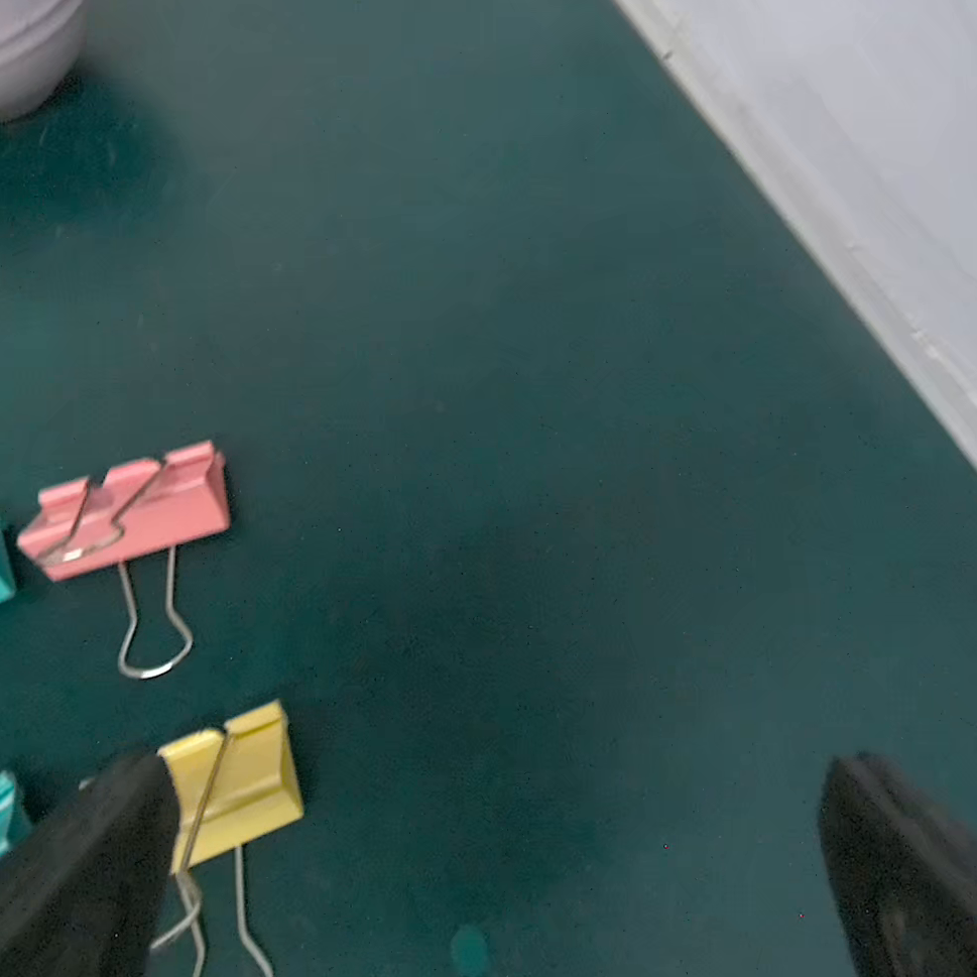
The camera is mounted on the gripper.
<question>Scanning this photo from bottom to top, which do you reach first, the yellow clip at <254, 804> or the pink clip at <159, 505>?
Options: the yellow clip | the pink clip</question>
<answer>the yellow clip</answer>
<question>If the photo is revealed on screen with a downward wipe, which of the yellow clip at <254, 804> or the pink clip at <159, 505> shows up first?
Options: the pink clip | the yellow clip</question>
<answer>the pink clip</answer>
